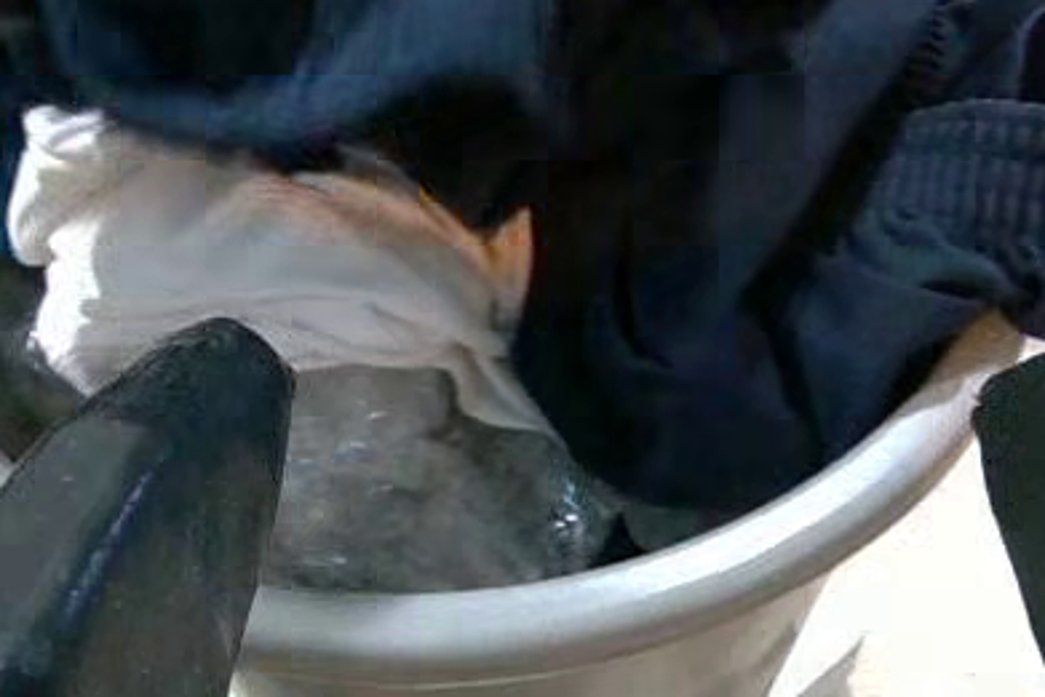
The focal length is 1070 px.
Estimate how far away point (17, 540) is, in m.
0.064
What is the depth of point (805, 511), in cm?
22.5
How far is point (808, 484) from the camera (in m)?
0.231
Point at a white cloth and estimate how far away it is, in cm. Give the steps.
Position in the image: (153, 239)
Edge pixels: (14, 245), (522, 289)
Apparent size = sqrt((522 - 14)^2 + (289 - 245)^2) = 510 px
True size: about 12.9 cm
Depth = focal length * true size / apparent size = 1070 * 12.9 / 510 = 27.1 cm
